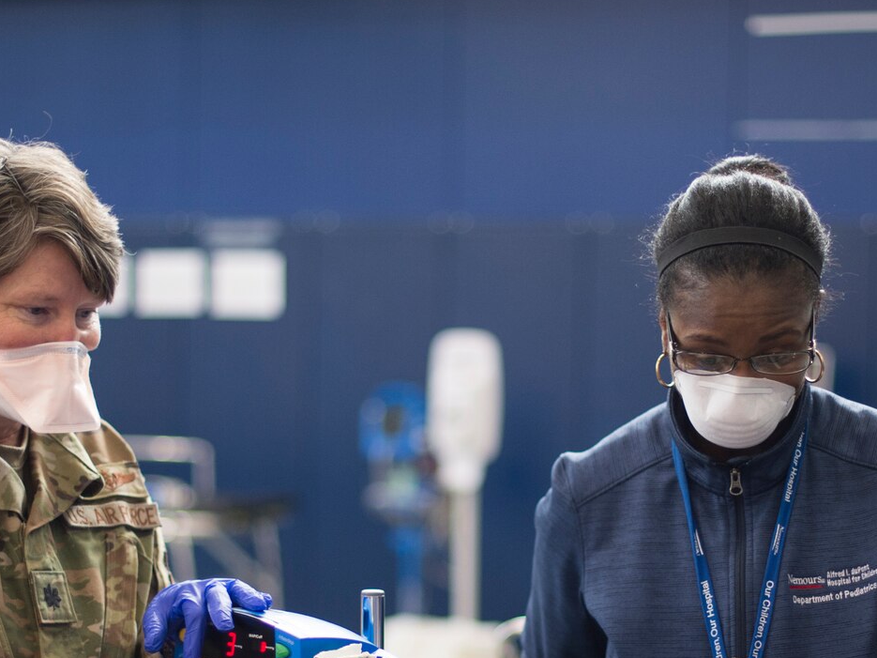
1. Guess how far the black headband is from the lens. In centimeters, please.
181 centimeters
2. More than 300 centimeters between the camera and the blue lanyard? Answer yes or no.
no
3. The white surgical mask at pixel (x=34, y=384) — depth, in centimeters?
196 centimeters
